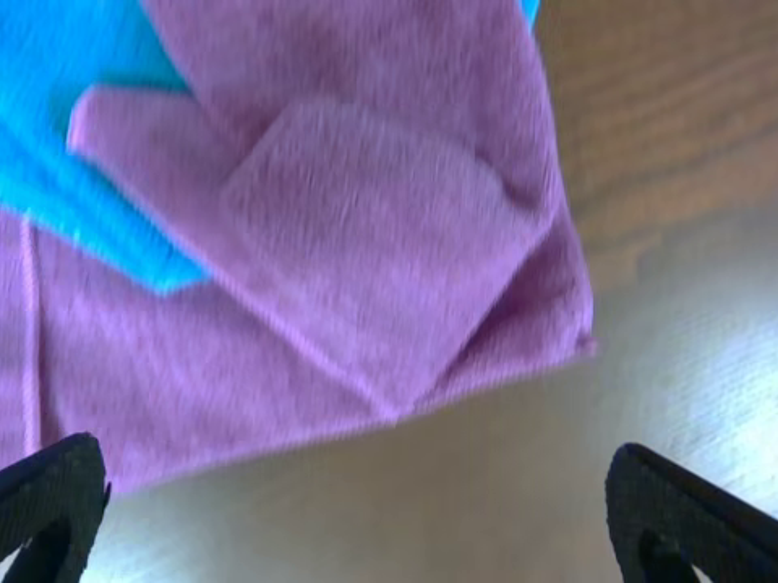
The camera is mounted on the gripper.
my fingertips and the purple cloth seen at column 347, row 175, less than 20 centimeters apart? Yes.
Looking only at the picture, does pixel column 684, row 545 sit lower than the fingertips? Yes.
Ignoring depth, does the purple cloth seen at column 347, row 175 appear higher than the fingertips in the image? Yes.
